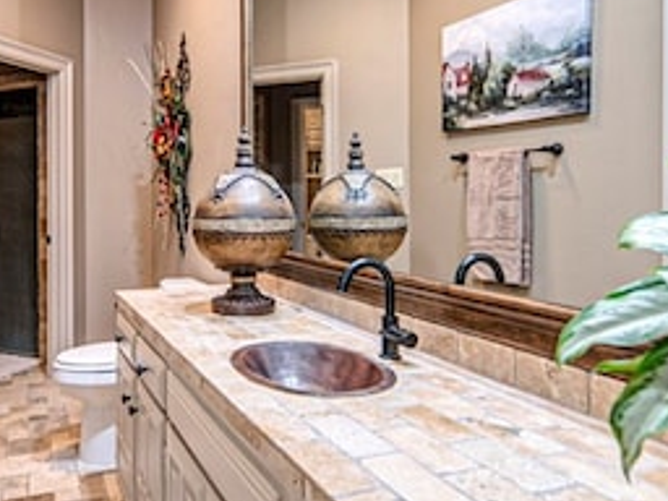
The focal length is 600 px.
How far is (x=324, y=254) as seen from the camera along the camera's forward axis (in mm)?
1884

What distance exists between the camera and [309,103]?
1.90m

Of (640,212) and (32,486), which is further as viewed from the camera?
(32,486)

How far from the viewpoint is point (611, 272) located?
108cm

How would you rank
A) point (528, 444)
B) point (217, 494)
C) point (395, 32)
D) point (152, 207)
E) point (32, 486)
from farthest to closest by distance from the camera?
point (152, 207) → point (32, 486) → point (395, 32) → point (217, 494) → point (528, 444)

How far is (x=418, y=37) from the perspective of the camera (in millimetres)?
1488

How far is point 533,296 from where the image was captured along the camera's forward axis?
1.19 m

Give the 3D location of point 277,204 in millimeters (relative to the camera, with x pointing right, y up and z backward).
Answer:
(-189, 140, -1788)

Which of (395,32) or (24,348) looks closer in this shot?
(395,32)

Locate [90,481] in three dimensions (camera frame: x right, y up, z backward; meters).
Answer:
(-1.04, -0.96, -2.41)

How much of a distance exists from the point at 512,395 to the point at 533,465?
0.30 metres

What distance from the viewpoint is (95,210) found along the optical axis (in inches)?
139

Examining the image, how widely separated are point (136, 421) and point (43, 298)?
2.44 m

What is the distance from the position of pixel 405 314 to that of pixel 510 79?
577 millimetres

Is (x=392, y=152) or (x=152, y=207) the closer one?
(x=392, y=152)

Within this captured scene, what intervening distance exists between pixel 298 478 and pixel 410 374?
0.49 metres

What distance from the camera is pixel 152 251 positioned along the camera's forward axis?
12.1ft

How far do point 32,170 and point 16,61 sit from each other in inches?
50.1

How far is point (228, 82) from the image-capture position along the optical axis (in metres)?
2.47

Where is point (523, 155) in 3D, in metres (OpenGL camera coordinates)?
(0.35, 0.19, -1.26)

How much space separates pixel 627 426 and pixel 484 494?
200 mm

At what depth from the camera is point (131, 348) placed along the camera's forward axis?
188 centimetres

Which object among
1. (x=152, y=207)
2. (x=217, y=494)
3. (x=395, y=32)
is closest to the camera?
(x=217, y=494)
